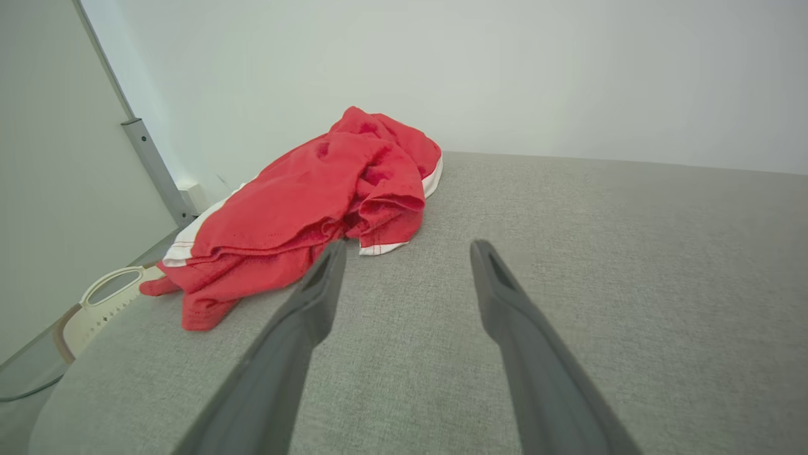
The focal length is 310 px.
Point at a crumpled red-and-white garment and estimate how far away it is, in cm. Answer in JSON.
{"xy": [303, 209], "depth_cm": 27.1}
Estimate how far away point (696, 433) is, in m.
0.150
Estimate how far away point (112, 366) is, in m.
0.221
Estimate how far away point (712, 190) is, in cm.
32.0
